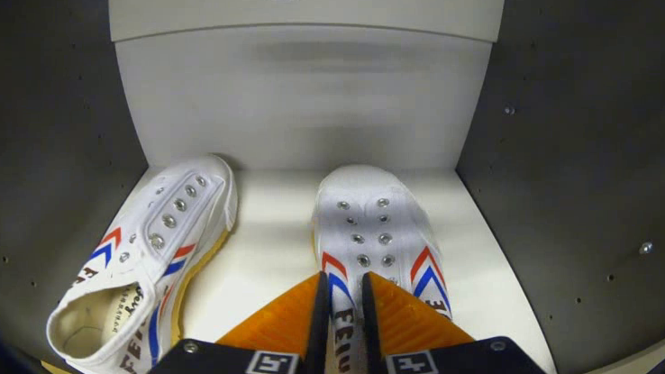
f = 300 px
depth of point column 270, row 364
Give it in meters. 0.069
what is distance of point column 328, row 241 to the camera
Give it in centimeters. 18.7
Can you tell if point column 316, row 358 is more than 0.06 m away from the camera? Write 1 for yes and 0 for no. 1
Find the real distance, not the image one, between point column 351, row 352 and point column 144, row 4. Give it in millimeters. 315
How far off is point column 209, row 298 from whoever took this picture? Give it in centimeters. 18.4
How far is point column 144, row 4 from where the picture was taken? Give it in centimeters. 16.5
